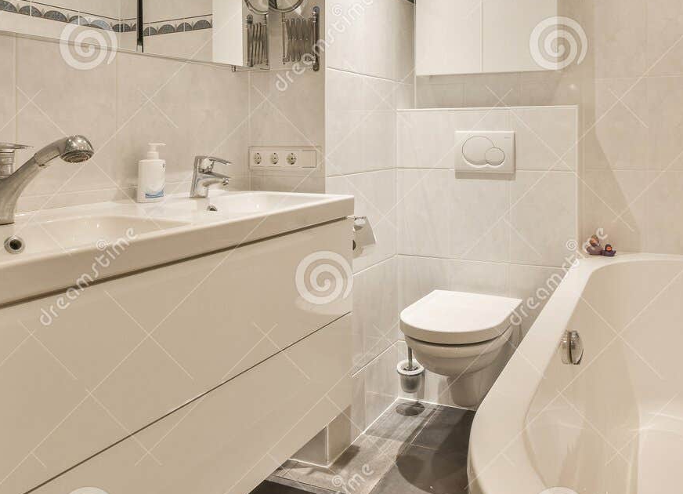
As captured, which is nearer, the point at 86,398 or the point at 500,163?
the point at 86,398

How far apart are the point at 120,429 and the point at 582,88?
2023 mm

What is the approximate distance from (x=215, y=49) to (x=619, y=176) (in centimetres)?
162

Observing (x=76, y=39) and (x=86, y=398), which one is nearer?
(x=86, y=398)

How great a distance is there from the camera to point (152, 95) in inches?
70.0

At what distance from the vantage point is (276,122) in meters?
2.08

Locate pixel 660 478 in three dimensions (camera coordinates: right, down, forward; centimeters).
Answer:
(92, 66, 162)

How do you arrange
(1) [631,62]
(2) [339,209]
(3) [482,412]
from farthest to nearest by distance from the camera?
(1) [631,62] > (2) [339,209] > (3) [482,412]

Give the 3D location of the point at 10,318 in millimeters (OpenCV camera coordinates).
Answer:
(-485, 99, 1000)

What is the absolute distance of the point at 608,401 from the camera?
1764 mm

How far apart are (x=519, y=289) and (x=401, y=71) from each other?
106 cm

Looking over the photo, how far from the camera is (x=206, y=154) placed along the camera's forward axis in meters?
2.00

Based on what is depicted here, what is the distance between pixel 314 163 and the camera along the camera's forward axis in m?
2.01

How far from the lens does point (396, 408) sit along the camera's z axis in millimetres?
2512

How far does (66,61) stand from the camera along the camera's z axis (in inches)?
60.7

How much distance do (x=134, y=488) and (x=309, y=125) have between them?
46.7 inches

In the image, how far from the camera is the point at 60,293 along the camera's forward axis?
1.07 metres

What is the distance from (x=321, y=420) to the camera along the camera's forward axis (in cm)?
183

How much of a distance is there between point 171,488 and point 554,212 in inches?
63.3

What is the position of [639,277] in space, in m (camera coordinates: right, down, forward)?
(1.12, 0.11, 2.05)

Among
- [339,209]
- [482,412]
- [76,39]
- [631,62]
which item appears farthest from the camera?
[631,62]

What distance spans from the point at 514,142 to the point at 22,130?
164 cm

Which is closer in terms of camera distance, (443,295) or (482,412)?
(482,412)
